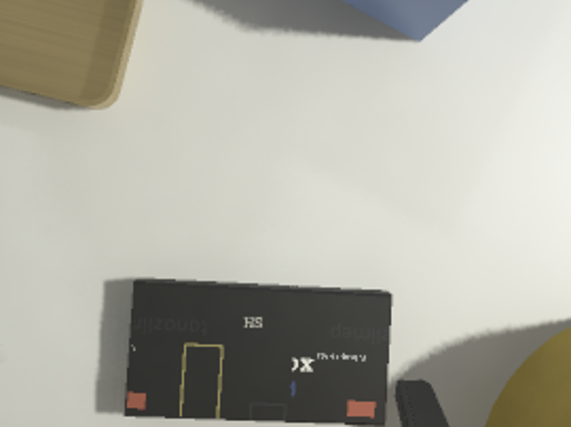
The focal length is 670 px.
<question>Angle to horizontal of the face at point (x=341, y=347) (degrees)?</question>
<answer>0</answer>
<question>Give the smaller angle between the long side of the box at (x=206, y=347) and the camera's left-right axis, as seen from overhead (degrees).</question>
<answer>4</answer>
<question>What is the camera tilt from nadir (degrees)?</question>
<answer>4</answer>
